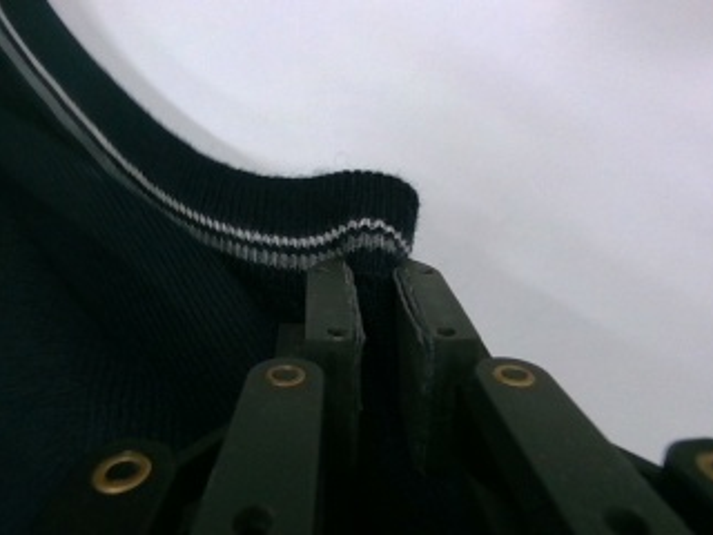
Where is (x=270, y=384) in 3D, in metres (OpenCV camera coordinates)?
(-0.013, 0.018, 0.072)

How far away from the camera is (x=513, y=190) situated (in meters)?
0.156

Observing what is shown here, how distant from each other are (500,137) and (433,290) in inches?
3.45

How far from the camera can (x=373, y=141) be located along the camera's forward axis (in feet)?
0.529

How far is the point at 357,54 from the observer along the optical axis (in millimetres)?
175

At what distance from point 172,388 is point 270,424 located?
57 millimetres

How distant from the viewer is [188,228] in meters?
0.139

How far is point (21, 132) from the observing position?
0.156 meters

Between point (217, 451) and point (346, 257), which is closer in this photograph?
point (217, 451)

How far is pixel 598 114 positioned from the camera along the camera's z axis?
168mm

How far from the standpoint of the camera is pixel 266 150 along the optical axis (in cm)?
15.9

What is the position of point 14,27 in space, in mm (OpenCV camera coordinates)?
(-122, -86, 164)

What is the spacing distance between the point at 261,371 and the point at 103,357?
63mm

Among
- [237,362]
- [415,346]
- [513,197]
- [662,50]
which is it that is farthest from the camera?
[662,50]

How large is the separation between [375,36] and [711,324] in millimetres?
142

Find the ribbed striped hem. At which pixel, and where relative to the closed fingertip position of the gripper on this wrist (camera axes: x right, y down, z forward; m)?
[324, 224], offset (-0.010, -0.018, 0.015)

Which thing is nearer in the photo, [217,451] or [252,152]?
[217,451]

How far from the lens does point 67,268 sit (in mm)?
134
